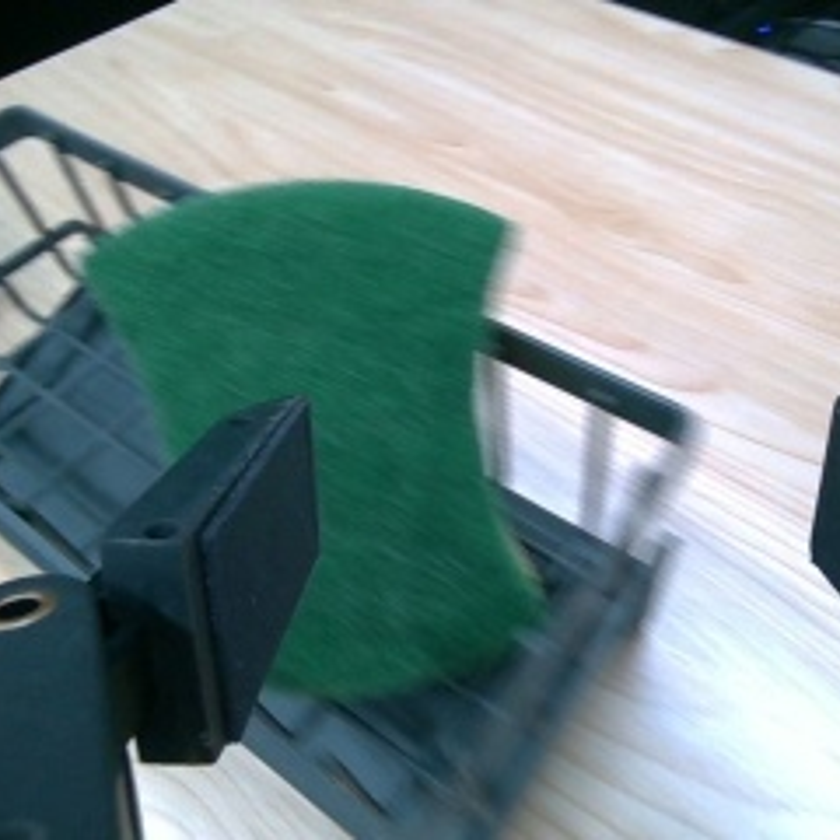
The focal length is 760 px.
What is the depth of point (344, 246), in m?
0.14
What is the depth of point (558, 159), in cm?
37.9
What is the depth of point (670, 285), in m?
0.32
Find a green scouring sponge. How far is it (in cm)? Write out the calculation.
Pixel: (285, 288)
Edge pixels: (290, 183), (339, 695)
Span in pixels = sqrt((339 - 290)**2 + (695 - 183)**2) = 514 px
Actual span ~ 10.6 cm
Depth = focal length * actual span / span in pixels = 760 * 10.6 / 514 = 15.7 cm
